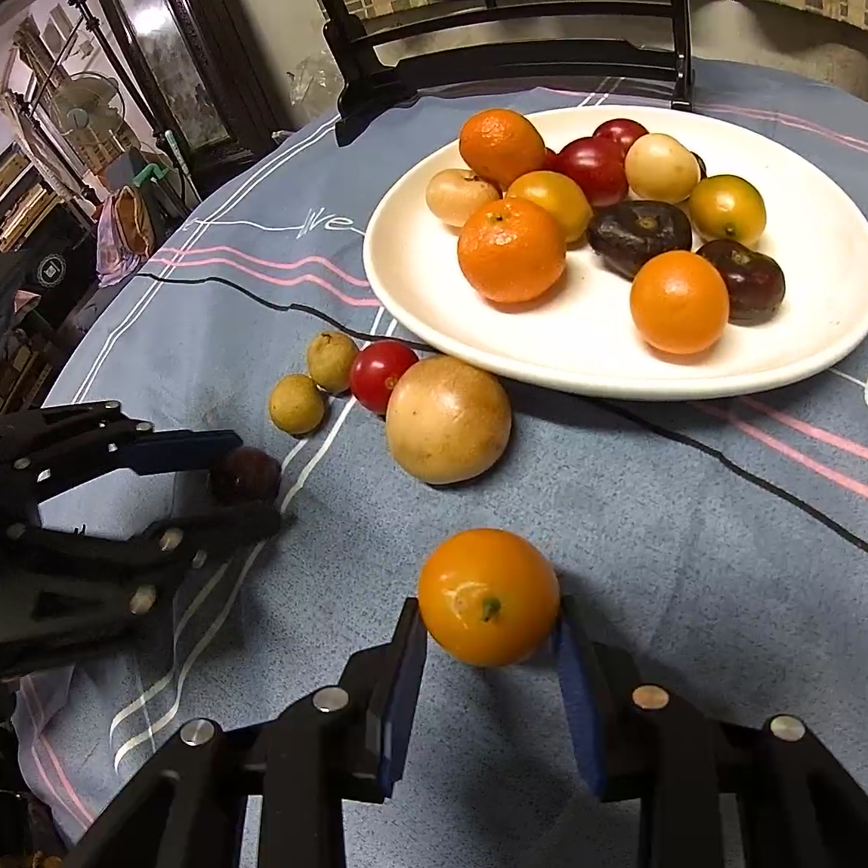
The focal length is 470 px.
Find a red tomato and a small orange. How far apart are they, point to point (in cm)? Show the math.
Red tomato: at (378, 366), depth ~ 17.4 cm
Small orange: at (677, 298), depth ~ 14.0 cm
Offset in the image plane ~ 10.9 cm
Depth offset = 17.4 - 14.0 = 3.4 cm
Distance = sqrt(offset in the image plane**2 + depth offset**2) = sqrt(10.9**2 + 3.4**2) = 11.4 cm
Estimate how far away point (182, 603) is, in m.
0.173
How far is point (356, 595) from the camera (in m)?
0.162
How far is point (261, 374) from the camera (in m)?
0.222
